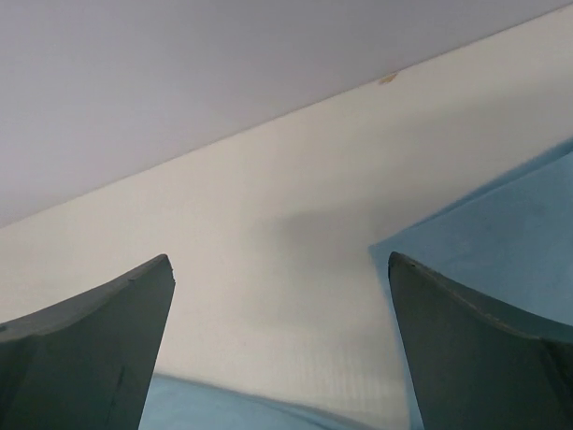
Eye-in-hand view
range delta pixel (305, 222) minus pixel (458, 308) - 133mm
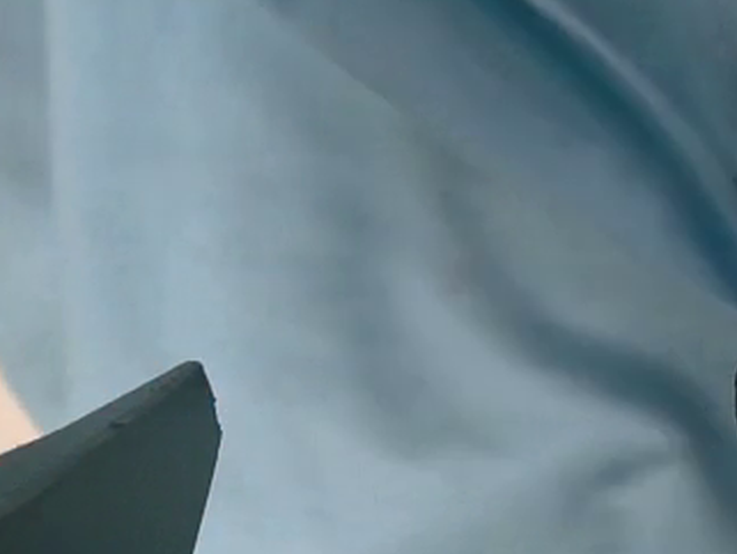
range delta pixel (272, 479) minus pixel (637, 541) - 39mm
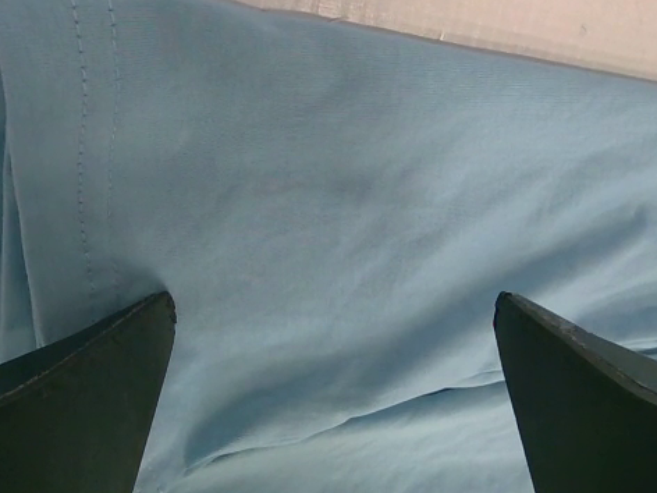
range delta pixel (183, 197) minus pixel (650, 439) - 56mm
